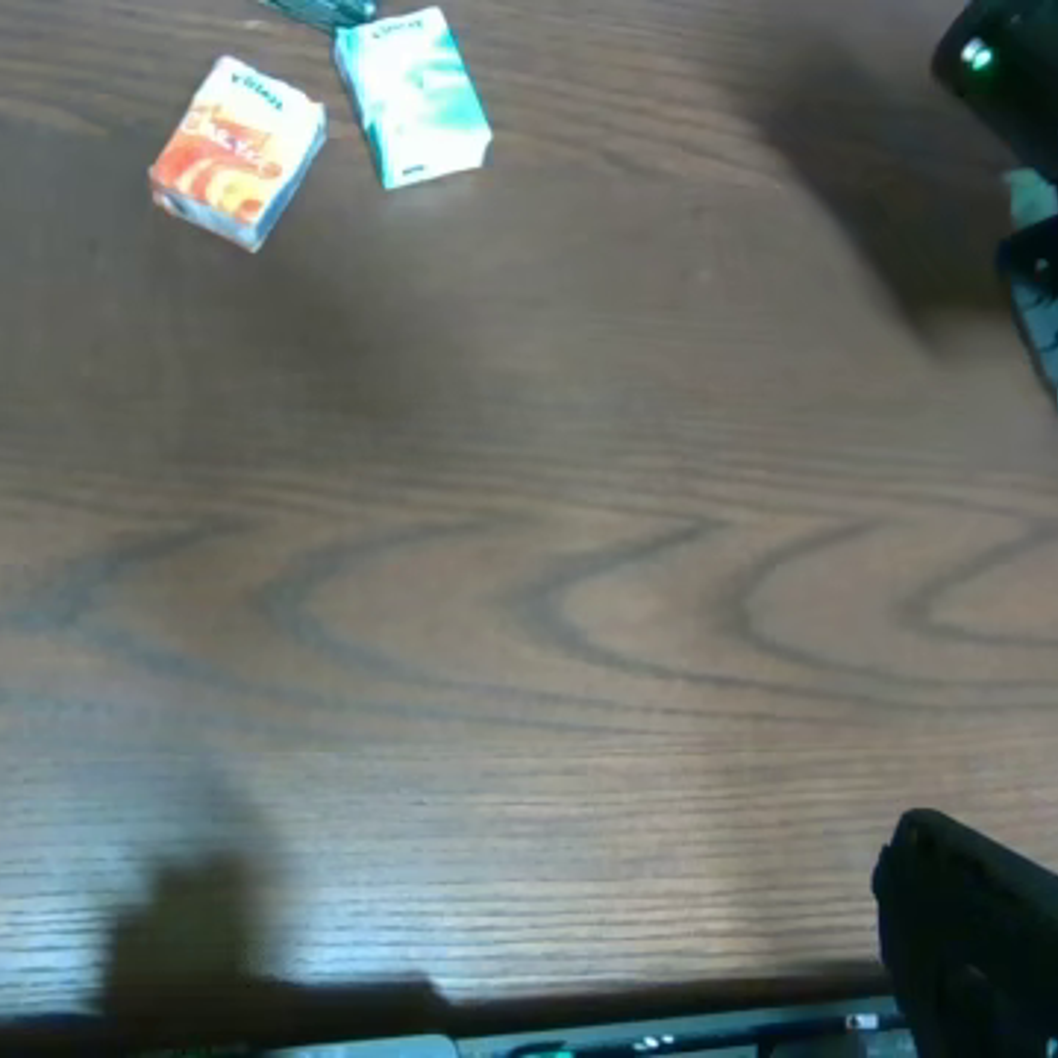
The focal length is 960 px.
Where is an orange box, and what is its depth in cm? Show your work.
Location: (254, 130)
Opposite edges: (197, 222), (280, 83)
Apparent size = sqrt((280 - 197)^2 + (222 - 83)^2) = 162 px
Physical size ≈ 7.5 cm
Distance from the camera = focal length * physical size / apparent size = 960 * 7.5 / 162 = 44.4 cm
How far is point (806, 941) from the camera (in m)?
0.42
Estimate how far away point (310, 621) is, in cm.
40.8
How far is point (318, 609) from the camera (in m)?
0.41
